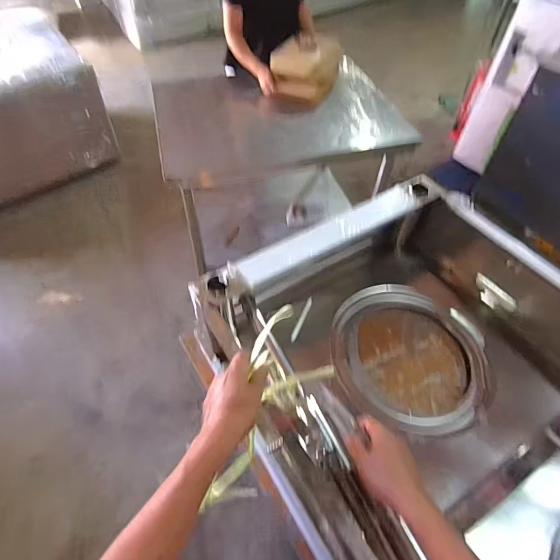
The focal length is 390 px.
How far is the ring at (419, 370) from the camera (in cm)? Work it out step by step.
Endpoints: (331, 359), (487, 359)
Real size: about 35.7 cm
Size in the image = 487 - 331 = 156 px
Distance = focal length * real size / size in the image = 390 * 35.7 / 156 = 89.3 cm
